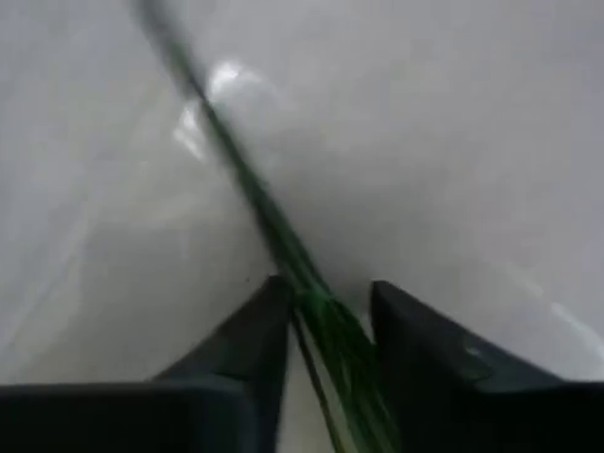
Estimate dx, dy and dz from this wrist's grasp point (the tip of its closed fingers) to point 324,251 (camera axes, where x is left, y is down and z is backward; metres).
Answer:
(0.002, -0.014, 0.004)

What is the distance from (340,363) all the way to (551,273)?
0.07 m

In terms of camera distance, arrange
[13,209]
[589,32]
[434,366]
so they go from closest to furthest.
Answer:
[434,366] < [13,209] < [589,32]

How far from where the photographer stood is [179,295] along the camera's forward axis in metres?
0.10

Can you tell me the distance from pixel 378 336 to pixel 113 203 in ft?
0.23

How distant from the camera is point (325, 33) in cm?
10.0

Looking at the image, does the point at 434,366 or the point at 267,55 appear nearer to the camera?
the point at 434,366

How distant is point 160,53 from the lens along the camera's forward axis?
9.4 centimetres

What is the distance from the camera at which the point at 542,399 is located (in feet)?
0.14

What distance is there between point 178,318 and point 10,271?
0.04m

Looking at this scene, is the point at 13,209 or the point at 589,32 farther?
the point at 589,32

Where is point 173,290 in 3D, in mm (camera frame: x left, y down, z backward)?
(32, 16, -99)

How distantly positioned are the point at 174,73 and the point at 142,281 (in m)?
0.05

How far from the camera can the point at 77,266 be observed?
9.5 centimetres

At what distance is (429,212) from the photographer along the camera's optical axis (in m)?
0.11

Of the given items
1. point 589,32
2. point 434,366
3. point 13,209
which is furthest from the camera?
point 589,32

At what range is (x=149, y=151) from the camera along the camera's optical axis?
0.10 meters

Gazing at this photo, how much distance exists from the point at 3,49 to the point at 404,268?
0.11 metres

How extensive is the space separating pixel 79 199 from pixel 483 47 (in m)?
0.11

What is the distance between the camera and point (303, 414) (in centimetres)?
10.3

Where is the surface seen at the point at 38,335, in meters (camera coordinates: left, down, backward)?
(0.063, 0.026, -0.095)

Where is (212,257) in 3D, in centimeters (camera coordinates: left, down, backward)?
(2.2, 0.8, -10.0)

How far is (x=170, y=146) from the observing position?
0.316ft

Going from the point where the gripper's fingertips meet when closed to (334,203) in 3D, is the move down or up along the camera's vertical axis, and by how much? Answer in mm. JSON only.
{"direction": "up", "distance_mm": 26}

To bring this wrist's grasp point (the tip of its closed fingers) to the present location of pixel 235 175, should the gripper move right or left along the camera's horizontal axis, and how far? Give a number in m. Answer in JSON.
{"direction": "left", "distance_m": 0.024}

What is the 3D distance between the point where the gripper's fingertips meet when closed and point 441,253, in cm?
3.2

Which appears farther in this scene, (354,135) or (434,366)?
(354,135)
